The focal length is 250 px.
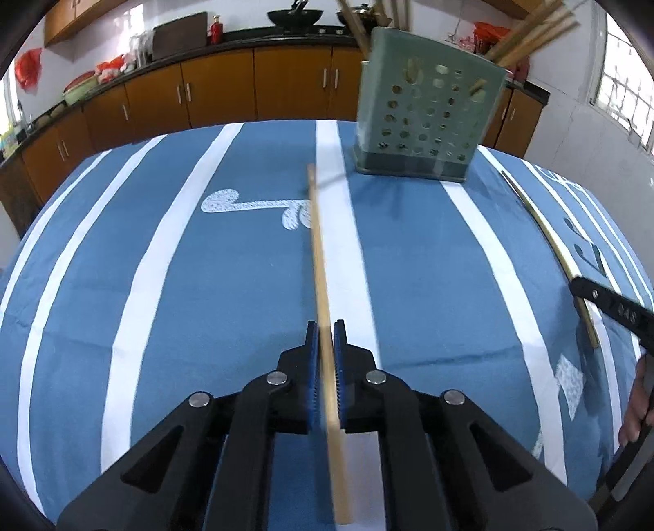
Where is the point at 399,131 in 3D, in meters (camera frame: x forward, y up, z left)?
(0.196, 0.120, -0.065)

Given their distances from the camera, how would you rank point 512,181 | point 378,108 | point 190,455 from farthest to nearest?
point 512,181
point 378,108
point 190,455

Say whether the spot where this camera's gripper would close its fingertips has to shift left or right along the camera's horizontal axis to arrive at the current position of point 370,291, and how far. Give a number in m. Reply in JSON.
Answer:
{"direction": "right", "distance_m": 0.026}

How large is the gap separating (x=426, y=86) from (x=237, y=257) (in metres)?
0.200

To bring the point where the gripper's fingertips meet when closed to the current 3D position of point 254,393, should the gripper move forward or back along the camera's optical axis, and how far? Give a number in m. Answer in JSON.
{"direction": "back", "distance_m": 0.061}

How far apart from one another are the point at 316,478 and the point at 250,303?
0.099 metres

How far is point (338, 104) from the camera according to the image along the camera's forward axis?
1122 mm

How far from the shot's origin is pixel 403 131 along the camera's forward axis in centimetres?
19.7

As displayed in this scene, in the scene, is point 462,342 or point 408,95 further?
point 408,95

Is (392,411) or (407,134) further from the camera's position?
(407,134)

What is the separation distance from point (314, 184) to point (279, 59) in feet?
3.790

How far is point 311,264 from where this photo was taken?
157 mm

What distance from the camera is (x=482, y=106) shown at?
16.7 cm

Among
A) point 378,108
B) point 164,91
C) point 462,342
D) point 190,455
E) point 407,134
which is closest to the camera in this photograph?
point 190,455

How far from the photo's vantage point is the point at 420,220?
7.57 inches

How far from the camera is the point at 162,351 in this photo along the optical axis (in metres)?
0.112

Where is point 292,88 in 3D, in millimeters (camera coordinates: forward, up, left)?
(1022, 882, 170)

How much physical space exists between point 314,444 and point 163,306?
115mm

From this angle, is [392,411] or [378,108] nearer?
[392,411]

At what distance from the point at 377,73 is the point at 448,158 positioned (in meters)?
0.115

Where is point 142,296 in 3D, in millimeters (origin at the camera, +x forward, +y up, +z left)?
(132, -20, 119)

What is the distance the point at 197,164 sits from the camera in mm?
233

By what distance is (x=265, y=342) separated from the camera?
4.87 inches

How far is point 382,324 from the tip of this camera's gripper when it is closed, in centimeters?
3.2

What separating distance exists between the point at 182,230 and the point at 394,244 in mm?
158

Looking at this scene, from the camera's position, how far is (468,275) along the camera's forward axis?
16.0cm

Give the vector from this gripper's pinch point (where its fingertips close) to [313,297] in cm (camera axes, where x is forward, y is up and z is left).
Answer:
(1.2, 1.6, 0.7)
